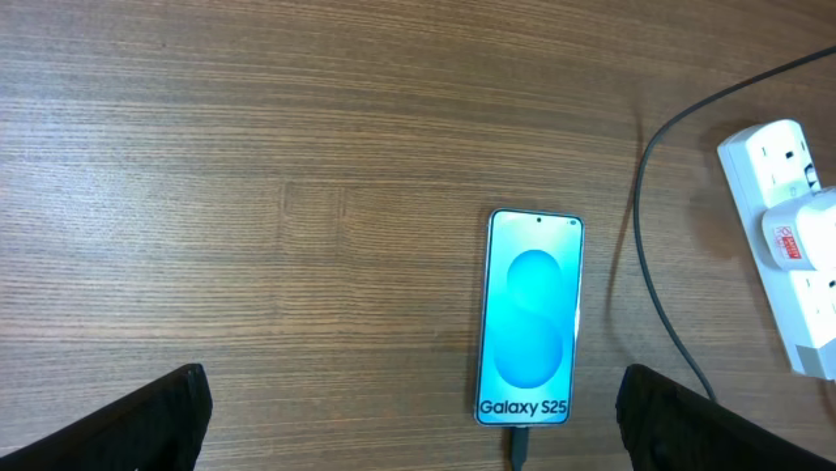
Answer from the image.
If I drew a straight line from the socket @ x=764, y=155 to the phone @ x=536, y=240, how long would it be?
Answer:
About 19.1 centimeters
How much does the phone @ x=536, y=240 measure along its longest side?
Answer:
About 14.6 centimeters
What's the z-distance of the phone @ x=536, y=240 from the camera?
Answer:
About 29.1 centimeters
